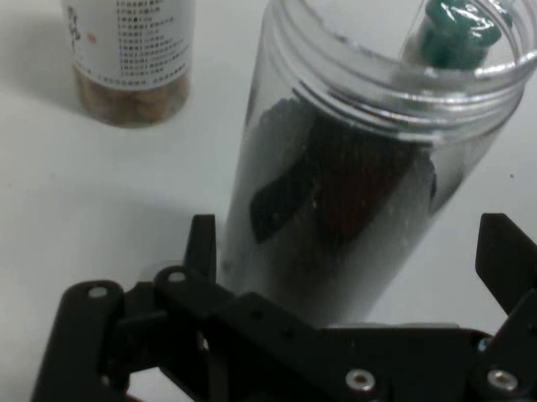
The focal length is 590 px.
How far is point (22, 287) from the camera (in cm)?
26.5
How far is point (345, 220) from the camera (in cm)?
16.5
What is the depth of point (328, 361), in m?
0.099
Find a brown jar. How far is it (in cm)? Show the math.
Pixel: (127, 18)
Edges: (67, 28), (193, 28)
Span in pixels = 193 - 67 = 126 px
Physical span: about 5.9 cm
Distance = focal length * physical span / span in pixels = 590 * 5.9 / 126 = 27.6 cm
